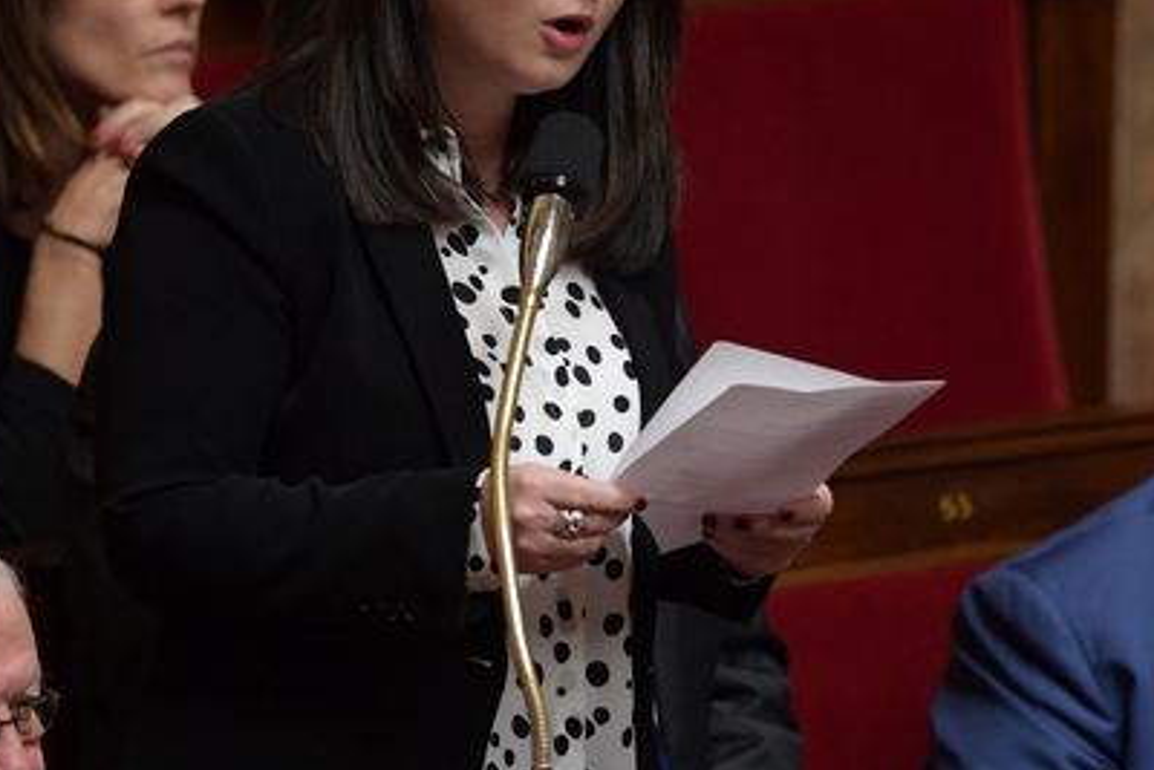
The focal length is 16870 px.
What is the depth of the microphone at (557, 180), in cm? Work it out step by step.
Edges: (599, 128), (522, 288)
Actual span across the line of sight ~ 10.7 cm
Span in the image = sqrt((599 - 522)**2 + (288 - 128)**2) = 178 px
Depth = focal length * actual span / span in the image = 16870 * 10.7 / 178 = 1014.1 cm
